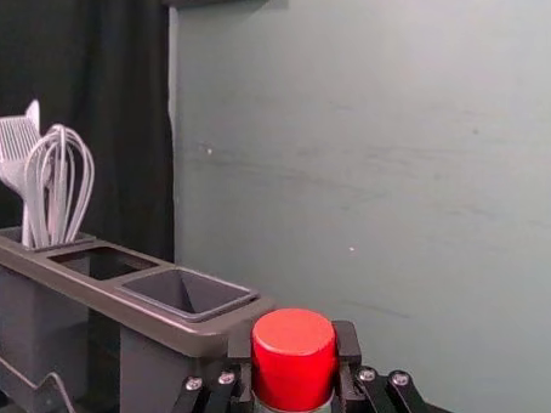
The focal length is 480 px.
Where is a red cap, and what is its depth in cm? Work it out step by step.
Position in the image: (293, 339)
Edge pixels: (294, 309), (294, 412)
Size in pixels = 412 - 309 = 103 px
Physical size ≈ 2.9 cm
Depth = focal length * physical size / size in pixels = 480 * 2.9 / 103 = 13.5 cm
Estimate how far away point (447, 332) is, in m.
0.720
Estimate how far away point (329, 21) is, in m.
0.796
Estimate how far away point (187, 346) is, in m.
0.215
